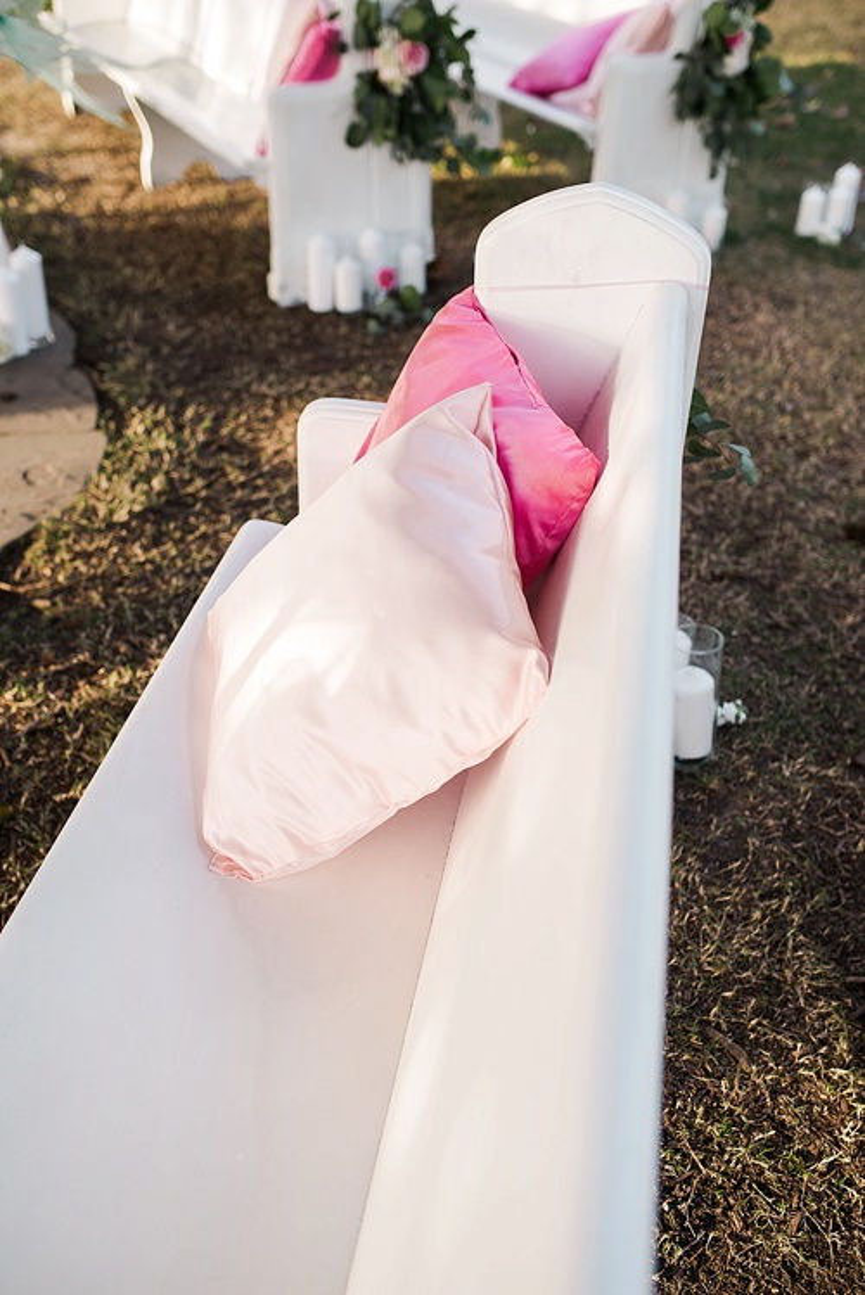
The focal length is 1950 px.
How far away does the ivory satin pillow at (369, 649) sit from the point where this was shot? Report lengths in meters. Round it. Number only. 1.80
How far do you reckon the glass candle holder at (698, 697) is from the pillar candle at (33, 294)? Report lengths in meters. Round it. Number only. 1.79
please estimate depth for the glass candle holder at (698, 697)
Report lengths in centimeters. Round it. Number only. 255
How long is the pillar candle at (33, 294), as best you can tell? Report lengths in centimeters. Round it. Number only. 19
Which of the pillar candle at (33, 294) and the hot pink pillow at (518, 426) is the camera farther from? pillar candle
